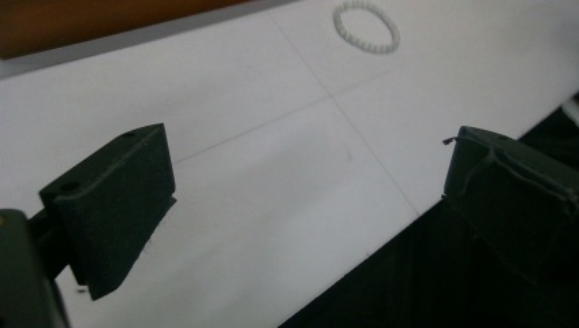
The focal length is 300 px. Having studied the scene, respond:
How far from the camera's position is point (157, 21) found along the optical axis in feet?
0.70

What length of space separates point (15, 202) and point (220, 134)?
0.11 metres

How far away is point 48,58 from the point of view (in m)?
0.18

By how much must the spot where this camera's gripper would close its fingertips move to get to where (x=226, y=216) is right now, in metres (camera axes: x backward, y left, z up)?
(-0.060, 0.041, -0.034)

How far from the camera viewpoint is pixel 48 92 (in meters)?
0.17

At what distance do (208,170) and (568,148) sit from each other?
32.6cm

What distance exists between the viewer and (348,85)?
23.6cm

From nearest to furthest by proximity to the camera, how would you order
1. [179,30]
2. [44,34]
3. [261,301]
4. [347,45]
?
[261,301] → [44,34] → [179,30] → [347,45]

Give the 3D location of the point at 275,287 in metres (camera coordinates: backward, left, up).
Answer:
(-0.159, 0.008, -0.066)

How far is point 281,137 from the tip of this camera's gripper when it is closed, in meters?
0.09

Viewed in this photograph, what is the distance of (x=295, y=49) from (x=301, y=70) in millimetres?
21

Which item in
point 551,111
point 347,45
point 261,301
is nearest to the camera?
point 261,301

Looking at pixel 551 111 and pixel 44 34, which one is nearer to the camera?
pixel 44 34

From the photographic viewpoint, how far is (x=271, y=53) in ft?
0.75

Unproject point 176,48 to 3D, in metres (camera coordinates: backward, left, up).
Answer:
(-0.208, 0.080, 0.082)

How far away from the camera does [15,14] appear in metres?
0.16

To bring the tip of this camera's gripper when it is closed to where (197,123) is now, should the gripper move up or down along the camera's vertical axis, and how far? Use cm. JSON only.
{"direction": "up", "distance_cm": 2.1}

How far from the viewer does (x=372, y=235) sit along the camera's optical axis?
187 millimetres

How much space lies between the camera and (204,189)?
0.561ft

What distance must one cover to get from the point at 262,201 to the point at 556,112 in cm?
31.6

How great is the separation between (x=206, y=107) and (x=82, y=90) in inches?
2.88

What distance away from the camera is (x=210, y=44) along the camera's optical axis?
0.715 feet

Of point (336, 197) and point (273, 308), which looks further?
point (336, 197)

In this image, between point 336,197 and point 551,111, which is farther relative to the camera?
point 551,111

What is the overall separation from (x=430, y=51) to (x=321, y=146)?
0.549ft

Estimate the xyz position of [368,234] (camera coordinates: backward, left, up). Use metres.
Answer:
(-0.186, -0.049, -0.044)

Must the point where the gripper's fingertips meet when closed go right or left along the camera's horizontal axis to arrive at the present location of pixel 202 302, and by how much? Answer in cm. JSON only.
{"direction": "left", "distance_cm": 4.8}
